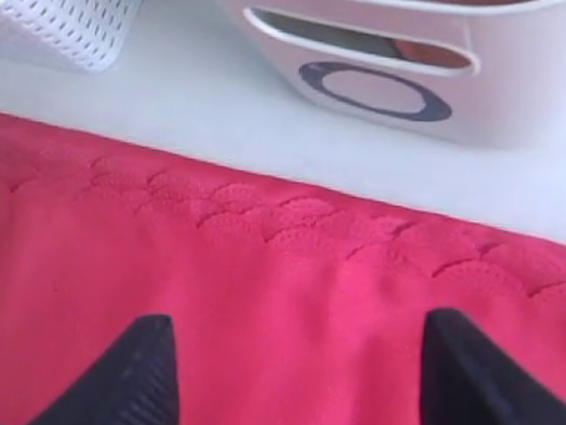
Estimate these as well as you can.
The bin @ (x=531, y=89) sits 23.3cm from the camera.
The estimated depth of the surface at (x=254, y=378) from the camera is 32.0cm.
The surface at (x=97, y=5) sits 35.8cm from the camera.
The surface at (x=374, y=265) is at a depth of 31.1cm.
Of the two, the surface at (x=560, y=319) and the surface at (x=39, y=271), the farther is the surface at (x=39, y=271).
